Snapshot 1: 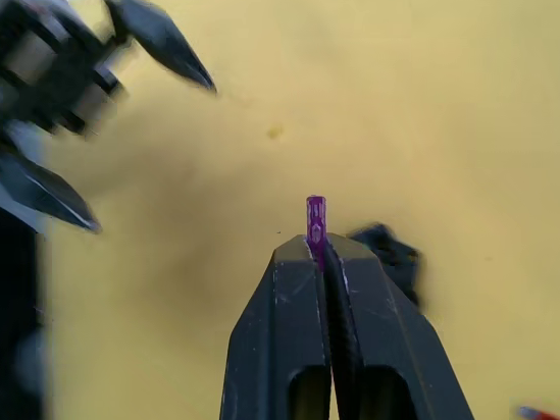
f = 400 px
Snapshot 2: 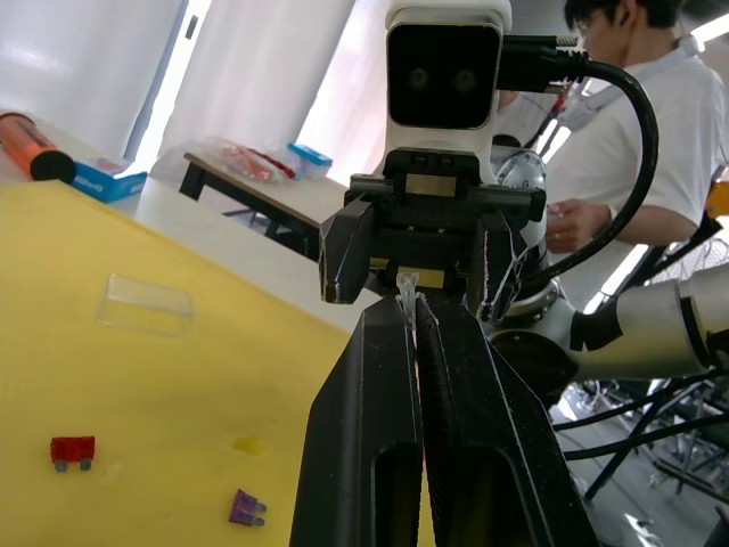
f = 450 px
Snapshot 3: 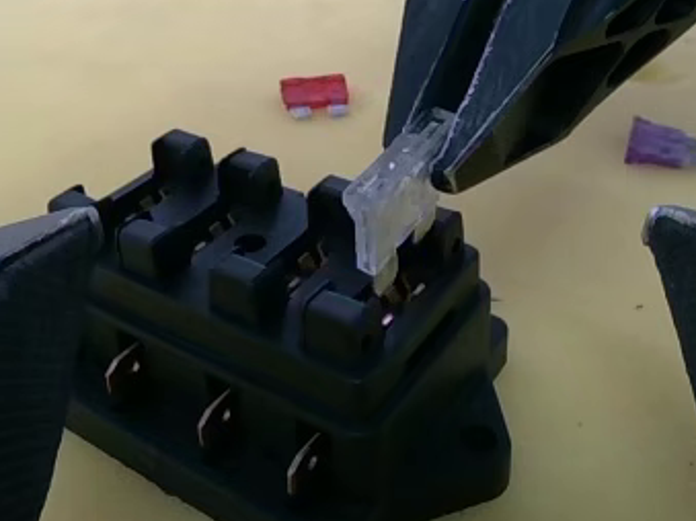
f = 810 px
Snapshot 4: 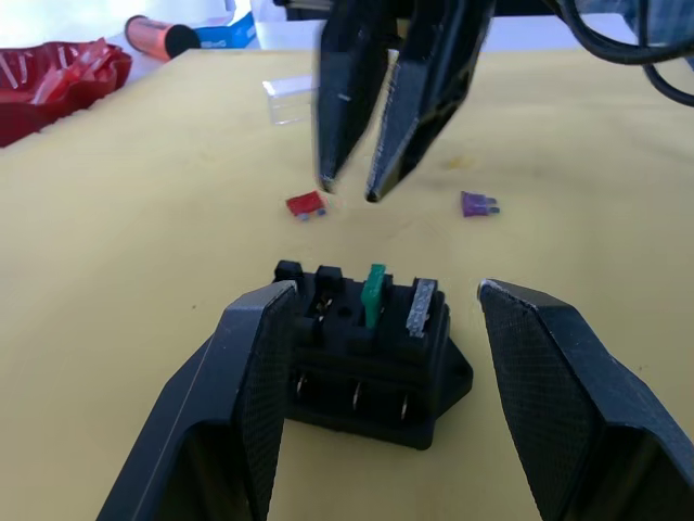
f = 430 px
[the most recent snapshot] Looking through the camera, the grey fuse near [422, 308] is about 129 millimeters away.
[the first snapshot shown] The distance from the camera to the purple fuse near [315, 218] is 98 millimeters.
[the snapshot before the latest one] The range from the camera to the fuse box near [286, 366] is 108 millimeters.
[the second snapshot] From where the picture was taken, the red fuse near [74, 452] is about 220 millimeters away.
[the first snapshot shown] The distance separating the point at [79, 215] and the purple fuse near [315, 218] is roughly 117 millimeters.
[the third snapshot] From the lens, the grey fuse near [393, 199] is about 96 millimeters away.
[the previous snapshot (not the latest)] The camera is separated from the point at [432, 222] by 110 millimeters.
